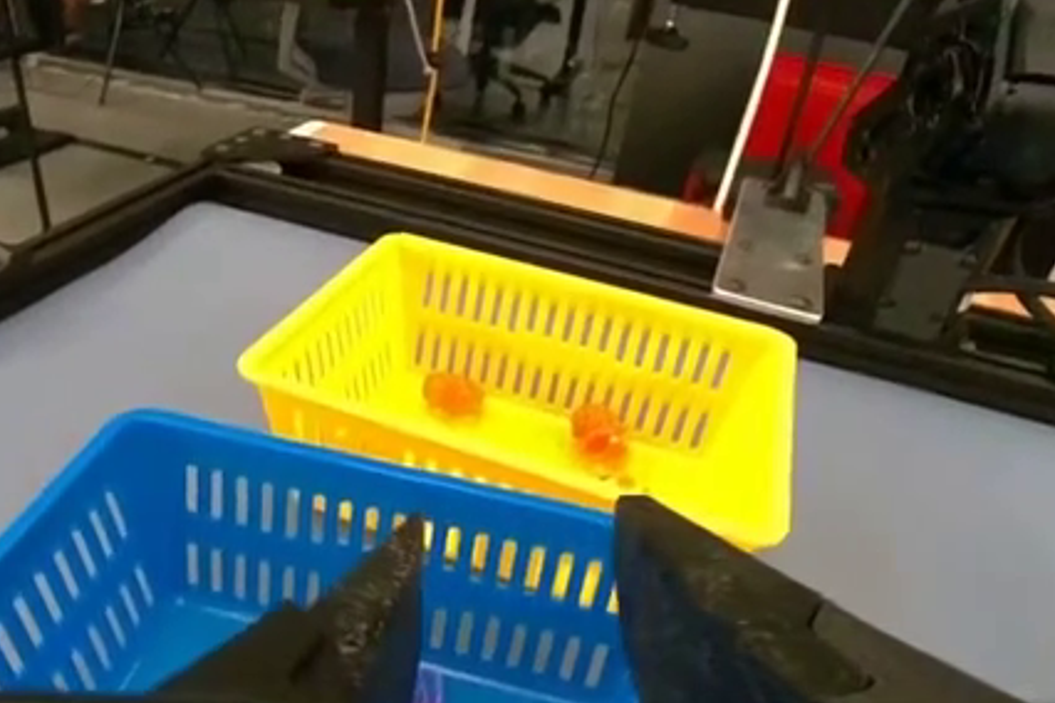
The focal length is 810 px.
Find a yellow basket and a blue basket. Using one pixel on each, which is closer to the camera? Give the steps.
Yellow basket: at (565, 342), depth ≈ 30.1 cm
Blue basket: at (204, 521), depth ≈ 21.3 cm
Depths: 21.3 < 30.1
Closer to the camera: blue basket
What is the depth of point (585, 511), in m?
0.189
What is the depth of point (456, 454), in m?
0.208
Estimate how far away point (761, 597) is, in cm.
7.4
